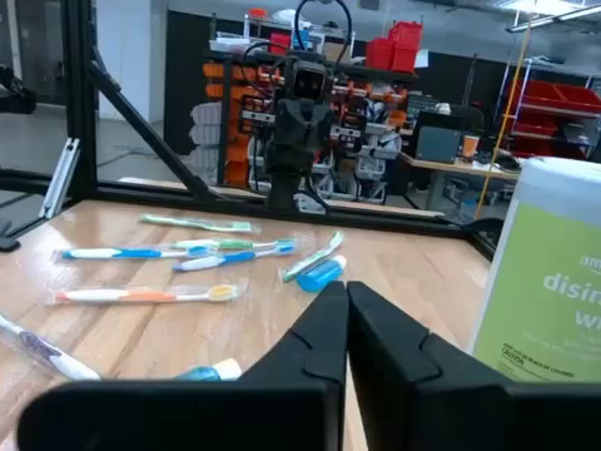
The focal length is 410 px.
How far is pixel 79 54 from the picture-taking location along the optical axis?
26.01 inches

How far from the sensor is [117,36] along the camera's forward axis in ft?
12.644

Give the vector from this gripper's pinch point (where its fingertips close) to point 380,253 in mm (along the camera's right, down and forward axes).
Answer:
(118, 27, 551)

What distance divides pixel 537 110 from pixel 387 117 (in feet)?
8.173

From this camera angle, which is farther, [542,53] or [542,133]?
[542,53]

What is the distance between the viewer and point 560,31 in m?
4.292

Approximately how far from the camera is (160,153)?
2.362 feet

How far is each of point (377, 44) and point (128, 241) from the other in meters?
1.985

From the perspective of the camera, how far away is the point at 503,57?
4.316 meters

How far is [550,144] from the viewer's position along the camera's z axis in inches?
152.58

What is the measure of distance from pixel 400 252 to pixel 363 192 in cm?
177.1

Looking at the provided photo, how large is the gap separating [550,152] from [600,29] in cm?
164.0

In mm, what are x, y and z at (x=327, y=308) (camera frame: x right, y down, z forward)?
(6, 18, 86)

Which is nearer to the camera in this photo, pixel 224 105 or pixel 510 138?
pixel 224 105

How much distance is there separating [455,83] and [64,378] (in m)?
4.786

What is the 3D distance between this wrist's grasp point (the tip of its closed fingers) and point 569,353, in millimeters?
246

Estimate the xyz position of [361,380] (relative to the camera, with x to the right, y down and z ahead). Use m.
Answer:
(0.013, 0.033, 0.087)

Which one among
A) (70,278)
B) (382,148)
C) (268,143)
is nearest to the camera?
(70,278)

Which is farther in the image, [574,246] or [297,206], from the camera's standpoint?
[297,206]

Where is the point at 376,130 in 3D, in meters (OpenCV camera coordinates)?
(0.418, -0.521, 2.231)

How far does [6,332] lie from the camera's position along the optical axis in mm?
360

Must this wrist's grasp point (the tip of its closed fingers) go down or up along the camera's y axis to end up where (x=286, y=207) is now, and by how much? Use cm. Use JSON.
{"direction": "up", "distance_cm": 5.3}

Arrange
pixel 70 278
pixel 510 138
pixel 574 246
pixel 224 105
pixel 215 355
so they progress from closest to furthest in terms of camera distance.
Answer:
pixel 574 246 → pixel 215 355 → pixel 70 278 → pixel 224 105 → pixel 510 138

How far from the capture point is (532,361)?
0.286m

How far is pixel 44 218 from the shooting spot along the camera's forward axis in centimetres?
62.8

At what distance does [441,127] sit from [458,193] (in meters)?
1.567

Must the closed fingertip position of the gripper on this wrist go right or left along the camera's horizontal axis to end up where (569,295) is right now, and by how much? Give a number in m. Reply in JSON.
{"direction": "right", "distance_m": 0.166}
